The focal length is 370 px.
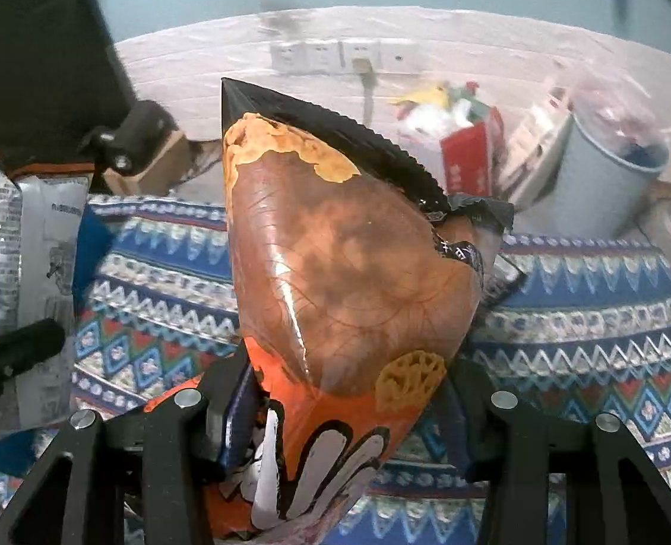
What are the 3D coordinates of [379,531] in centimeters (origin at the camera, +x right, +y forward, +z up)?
(2.9, 21.4, -18.7)

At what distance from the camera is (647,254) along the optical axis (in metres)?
0.265

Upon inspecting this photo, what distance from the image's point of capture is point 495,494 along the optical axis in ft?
0.170

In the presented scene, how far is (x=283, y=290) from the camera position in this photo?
0.074 metres

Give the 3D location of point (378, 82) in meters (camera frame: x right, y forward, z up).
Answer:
(0.098, 0.757, 0.434)

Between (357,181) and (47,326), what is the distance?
0.500 ft

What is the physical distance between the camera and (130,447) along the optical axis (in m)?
0.065

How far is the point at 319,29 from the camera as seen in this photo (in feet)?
2.215

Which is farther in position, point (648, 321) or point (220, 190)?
point (220, 190)

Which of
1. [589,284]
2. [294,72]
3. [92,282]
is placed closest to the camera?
[589,284]

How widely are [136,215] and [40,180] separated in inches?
10.51

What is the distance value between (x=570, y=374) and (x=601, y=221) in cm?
57.5

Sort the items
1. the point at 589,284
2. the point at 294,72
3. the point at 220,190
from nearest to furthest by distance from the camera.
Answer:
the point at 589,284
the point at 294,72
the point at 220,190

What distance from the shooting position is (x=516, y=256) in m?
0.294

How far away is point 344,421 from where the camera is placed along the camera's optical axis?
77 mm

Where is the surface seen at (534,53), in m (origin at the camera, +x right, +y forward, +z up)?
(0.417, 0.584, 0.449)

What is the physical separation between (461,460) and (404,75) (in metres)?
0.823

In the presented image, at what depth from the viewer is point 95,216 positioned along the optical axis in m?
0.355

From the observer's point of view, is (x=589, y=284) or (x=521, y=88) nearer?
(x=589, y=284)

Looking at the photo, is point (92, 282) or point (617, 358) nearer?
point (617, 358)

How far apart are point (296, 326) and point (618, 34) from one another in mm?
871

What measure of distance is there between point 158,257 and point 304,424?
1.083ft

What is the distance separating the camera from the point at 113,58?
78.4 cm
